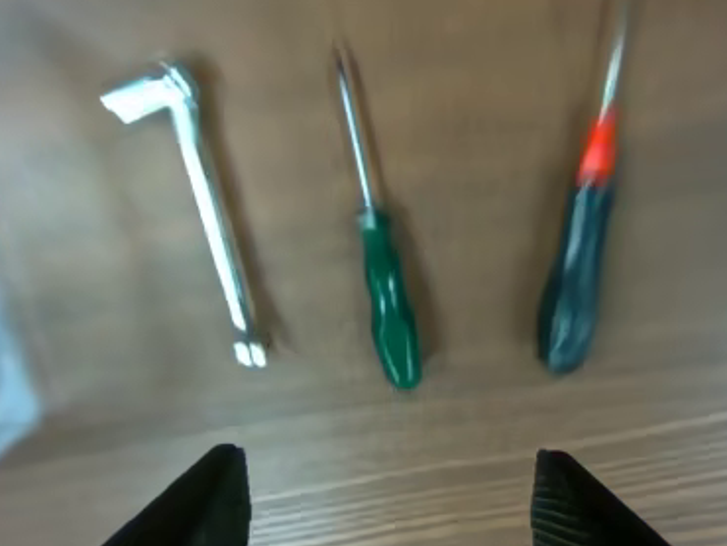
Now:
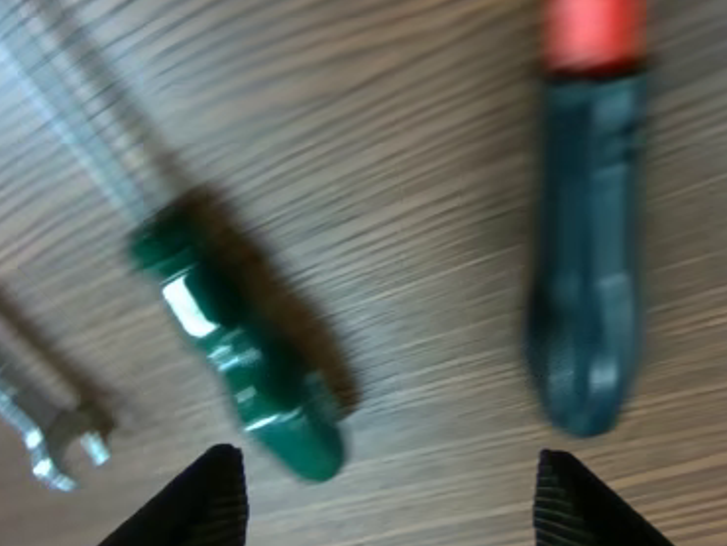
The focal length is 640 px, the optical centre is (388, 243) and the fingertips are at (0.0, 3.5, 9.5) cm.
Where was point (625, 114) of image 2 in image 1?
[601, 212]
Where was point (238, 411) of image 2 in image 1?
[375, 332]
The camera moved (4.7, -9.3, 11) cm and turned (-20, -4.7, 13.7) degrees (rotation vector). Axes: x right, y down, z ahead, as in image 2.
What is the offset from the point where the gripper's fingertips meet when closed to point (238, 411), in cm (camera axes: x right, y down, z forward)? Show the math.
Same point in image 1: (375, 332)
Lens distortion: small
With the camera's turn undone = (375, 332) rotated by (20, 4.7, -13.7) degrees = (422, 102)
Parallax in y = 102 - 411 = -309 px
Pixels from centre = 102 - 243 = -141 px
Depth = (focal length * move down - pixels from centre * move ahead) / parallax = (640 * (-9.3) - (-141) * 11) / (-309) = (-5952 - (-1551)) / (-309) = -4401 / (-309) = 14.2 cm
Right of the camera = (x - centre x) * depth / focal length = (238 - 388) * 14.2 / 640 = -3.3 cm
Down from the camera = (y - centre y) * depth / focal length = (411 - 243) * 14.2 / 640 = 3.7 cm
Offset = (right, down, depth) - fingertips = (-3.3, 3.7, 14.2) - (0.0, 3.5, 9.5) = (-3.3, 0.2, 4.7) cm
Between the fingers? no
